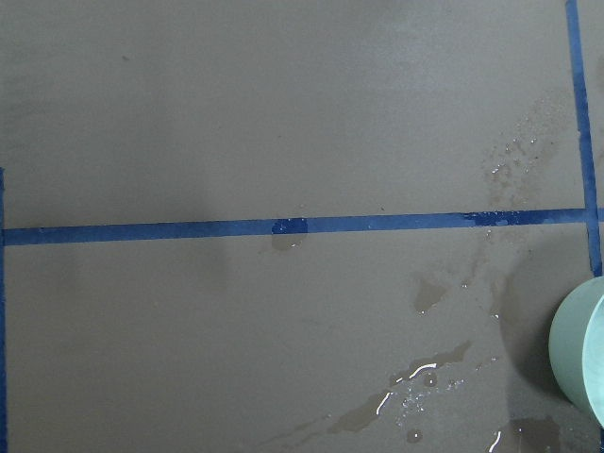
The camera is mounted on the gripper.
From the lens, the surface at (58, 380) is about 26 centimeters away.
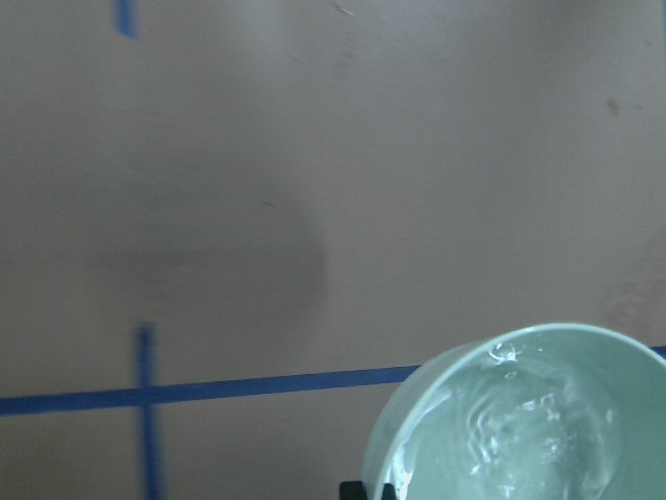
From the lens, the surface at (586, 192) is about 34 centimeters away.
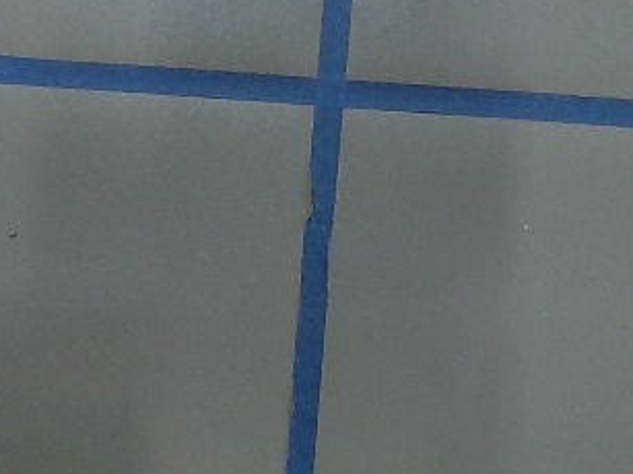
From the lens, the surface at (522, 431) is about 35 centimeters away.
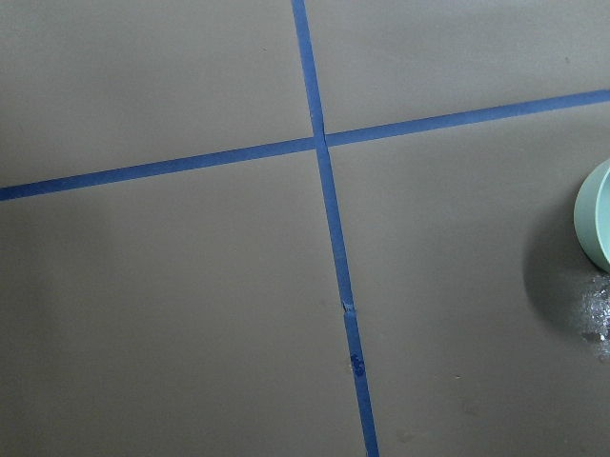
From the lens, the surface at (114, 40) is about 34 centimeters away.
